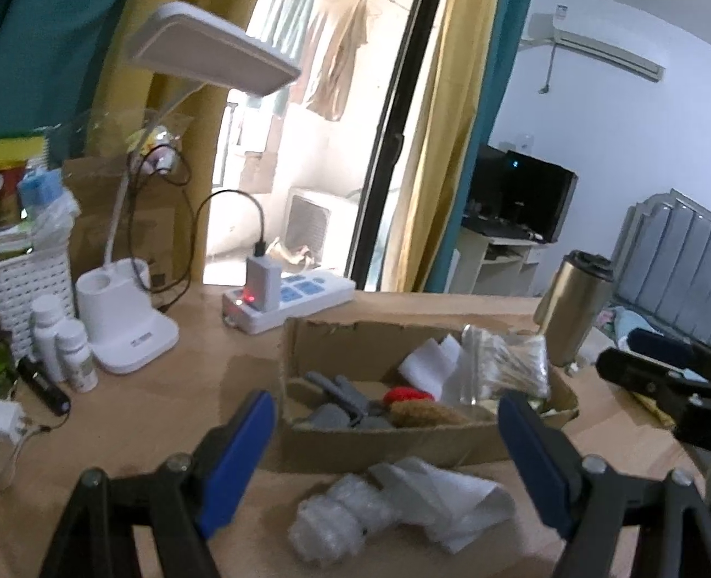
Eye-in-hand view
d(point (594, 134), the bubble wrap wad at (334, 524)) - 2.370 meters
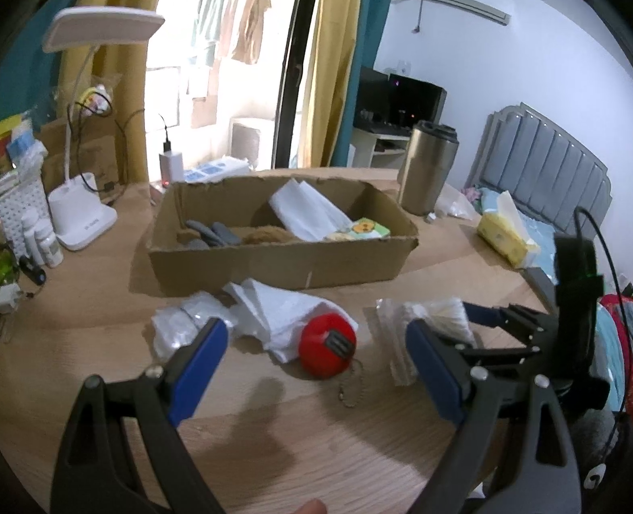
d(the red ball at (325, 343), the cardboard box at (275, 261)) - 0.080 meters
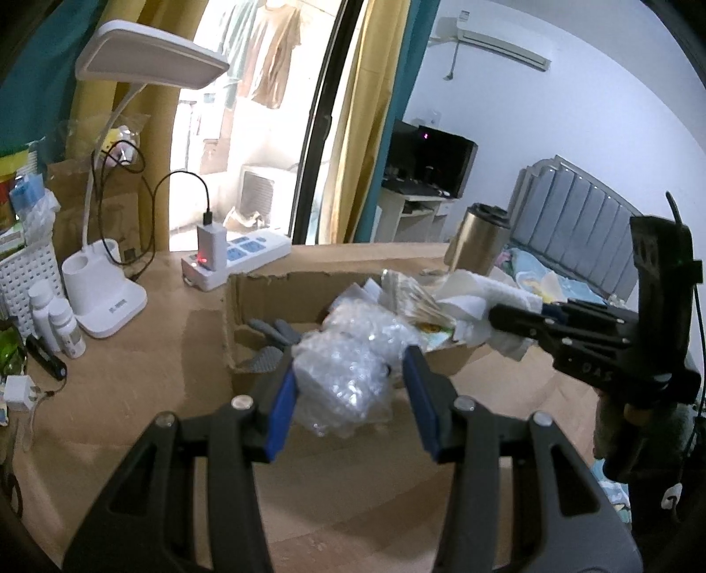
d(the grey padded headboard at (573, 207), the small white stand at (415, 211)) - 1.421 meters
